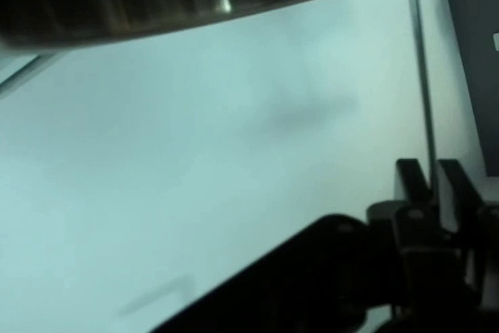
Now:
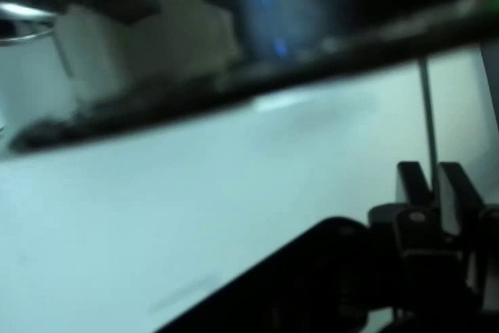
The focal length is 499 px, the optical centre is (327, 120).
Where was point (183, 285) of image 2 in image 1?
[158, 282]
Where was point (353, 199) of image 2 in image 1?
[336, 200]
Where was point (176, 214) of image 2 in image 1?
[152, 208]
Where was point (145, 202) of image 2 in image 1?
[120, 194]
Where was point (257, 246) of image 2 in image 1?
[237, 243]
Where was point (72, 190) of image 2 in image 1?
[43, 179]
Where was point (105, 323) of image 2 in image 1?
[75, 321]
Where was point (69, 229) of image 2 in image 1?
[38, 220]
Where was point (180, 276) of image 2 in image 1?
[156, 272]
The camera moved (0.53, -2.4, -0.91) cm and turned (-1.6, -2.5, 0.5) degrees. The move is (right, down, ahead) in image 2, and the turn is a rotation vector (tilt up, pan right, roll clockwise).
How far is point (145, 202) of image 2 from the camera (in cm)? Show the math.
In image 1: (120, 194)
Lens distortion: small
Without the rotation = (120, 194) rotated by (1.6, 2.5, -0.5) degrees = (146, 180)
Parallax in y = 180 - 202 = -22 px
Pixels from centre = 180 - 120 = 60 px
Depth = (focal length * move down - pixels from centre * move ahead) / parallax = (499 * (-2.4) - 60 * (-0.91)) / (-22) = (-1197.6 - (-54.6)) / (-22) = -1143 / (-22) = 52.0 cm
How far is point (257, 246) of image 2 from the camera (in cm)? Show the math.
In image 1: (237, 243)
Lens distortion: small
Without the rotation = (237, 243) rotated by (1.6, 2.5, -0.5) degrees = (261, 228)
Parallax in y = 228 - 246 = -18 px
Pixels from centre = 228 - 120 = 108 px
Depth = (focal length * move down - pixels from centre * move ahead) / parallax = (499 * (-2.4) - 108 * (-0.91)) / (-18) = (-1197.6 - (-98.28)) / (-18) = -1099.32 / (-18) = 61.1 cm
